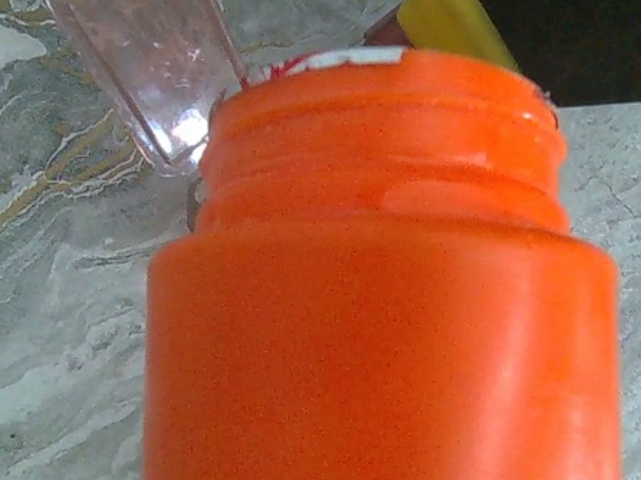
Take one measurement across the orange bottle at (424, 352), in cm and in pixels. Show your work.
True size ≈ 5.2 cm
Endpoints: (147, 352), (617, 352)
Apparent size = 617 − 147 = 470 px
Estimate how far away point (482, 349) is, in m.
0.051
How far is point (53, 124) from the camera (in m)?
0.129
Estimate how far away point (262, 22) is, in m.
0.151
